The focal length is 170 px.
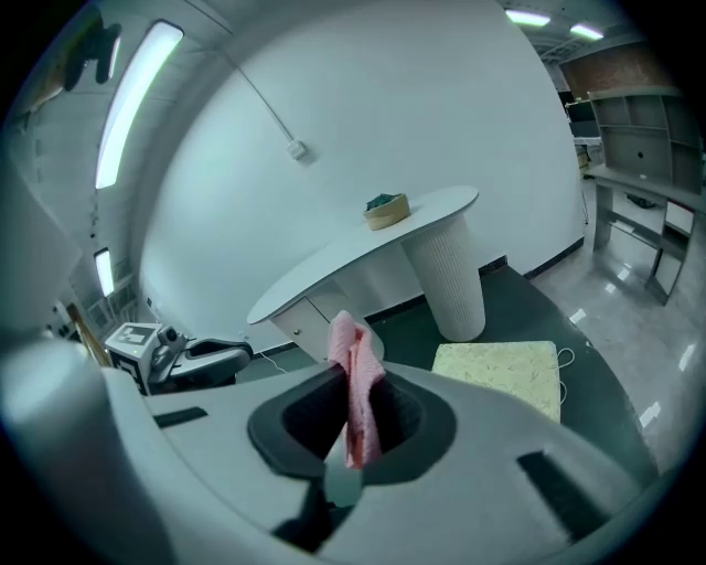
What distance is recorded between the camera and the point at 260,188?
2.985ft

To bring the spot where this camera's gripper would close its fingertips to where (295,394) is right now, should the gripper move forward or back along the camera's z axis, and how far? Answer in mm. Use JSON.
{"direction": "back", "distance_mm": 47}

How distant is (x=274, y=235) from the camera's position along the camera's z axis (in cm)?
106.5

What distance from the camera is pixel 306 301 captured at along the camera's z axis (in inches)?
27.50

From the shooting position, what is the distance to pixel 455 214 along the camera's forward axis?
41.9 centimetres

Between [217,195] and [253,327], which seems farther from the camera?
[253,327]

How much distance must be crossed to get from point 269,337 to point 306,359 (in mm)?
522

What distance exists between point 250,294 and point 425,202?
150.3 cm

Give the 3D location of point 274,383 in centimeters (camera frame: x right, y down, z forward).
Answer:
(-3.8, 5.0, 6.5)

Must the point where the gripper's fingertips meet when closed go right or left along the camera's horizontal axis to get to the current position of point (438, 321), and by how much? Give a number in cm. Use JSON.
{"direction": "right", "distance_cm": 46.9}

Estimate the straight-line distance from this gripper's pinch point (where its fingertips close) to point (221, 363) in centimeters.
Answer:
16.1

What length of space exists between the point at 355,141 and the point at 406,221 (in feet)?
1.992

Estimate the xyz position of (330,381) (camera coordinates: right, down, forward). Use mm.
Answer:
(-13, 53, 76)

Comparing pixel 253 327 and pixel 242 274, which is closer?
pixel 242 274

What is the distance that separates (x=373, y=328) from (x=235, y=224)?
135.1 cm

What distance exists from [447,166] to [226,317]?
2.386m

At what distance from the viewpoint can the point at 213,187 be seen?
2.948 ft

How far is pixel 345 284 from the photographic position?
1.199 metres

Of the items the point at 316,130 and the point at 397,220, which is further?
the point at 316,130

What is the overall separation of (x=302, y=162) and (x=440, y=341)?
1354 mm

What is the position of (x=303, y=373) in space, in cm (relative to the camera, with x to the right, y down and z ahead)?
(-2.7, 5.1, 7.8)

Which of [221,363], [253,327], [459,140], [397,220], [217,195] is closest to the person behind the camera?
[221,363]

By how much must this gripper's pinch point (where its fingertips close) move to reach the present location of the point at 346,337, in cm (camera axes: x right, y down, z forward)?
(0.1, -1.1, 0.5)

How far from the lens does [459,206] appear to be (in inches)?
16.35

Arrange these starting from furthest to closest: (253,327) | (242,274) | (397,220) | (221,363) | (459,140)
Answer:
(253,327) → (242,274) → (459,140) → (397,220) → (221,363)

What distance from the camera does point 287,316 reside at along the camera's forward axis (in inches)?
26.94

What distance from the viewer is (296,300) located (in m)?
0.606
